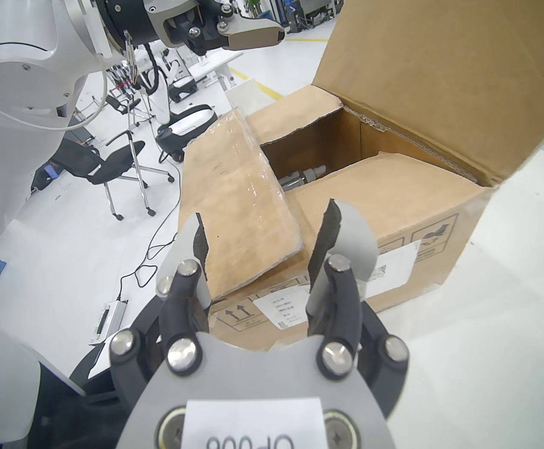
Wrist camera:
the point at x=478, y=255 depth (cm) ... 22
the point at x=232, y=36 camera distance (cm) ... 17
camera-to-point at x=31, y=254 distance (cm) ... 233
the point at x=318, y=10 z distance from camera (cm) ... 391
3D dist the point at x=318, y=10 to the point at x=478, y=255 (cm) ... 586
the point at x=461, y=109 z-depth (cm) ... 15
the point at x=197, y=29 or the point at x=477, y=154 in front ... point at x=477, y=154
